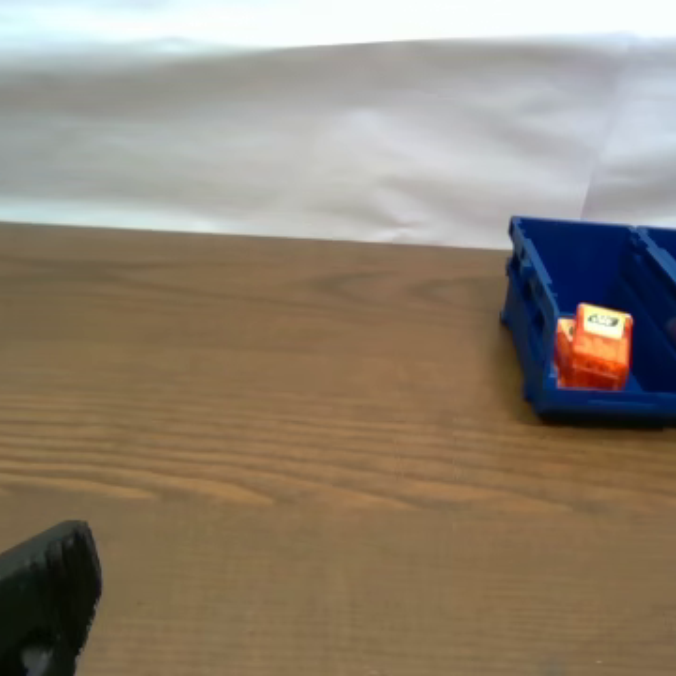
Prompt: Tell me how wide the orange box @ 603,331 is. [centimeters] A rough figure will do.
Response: 4 cm

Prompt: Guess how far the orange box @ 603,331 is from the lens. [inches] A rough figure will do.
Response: 16 in

